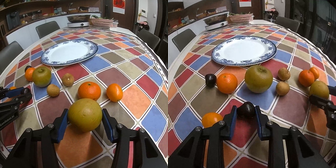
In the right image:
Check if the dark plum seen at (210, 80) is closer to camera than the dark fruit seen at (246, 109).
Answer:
No.
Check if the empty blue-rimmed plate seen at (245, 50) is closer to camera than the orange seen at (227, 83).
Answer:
No.
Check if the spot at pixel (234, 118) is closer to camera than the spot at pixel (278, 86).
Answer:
Yes.
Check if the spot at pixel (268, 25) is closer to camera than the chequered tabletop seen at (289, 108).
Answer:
No.
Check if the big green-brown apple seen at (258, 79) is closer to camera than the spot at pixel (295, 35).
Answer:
Yes.
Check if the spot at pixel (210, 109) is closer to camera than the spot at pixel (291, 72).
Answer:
Yes.
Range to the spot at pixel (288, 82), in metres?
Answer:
Approx. 0.166 m.
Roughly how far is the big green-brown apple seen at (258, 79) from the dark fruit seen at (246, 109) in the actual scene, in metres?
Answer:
Approx. 0.048 m.
